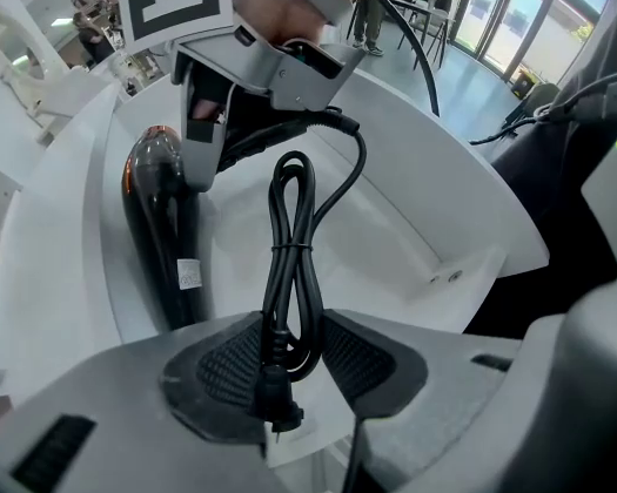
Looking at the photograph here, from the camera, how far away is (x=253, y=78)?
0.074 m

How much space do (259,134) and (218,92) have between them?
0.184ft

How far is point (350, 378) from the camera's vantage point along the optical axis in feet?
0.295

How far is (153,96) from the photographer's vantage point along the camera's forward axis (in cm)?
20.4

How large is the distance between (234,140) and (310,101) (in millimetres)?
75

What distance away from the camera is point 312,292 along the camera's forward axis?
0.115 m

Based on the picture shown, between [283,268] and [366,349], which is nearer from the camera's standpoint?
[366,349]

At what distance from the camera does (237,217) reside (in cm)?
19.9

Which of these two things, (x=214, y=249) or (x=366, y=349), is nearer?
(x=366, y=349)

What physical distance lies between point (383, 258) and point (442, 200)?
0.086 metres

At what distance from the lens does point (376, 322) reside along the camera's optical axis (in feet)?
0.317

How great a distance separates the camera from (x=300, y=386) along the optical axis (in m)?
0.154

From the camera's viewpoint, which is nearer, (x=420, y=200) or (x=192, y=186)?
(x=192, y=186)

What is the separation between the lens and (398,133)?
143mm

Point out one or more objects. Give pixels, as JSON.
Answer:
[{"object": "plug", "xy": [277, 402]}, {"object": "folded black cord", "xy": [289, 268]}]

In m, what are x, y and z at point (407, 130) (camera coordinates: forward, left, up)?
(0.135, -0.095, 0.104)

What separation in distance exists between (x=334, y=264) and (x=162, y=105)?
459 mm

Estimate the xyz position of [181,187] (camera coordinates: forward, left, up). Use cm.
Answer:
(13.5, 11.8, 5.4)
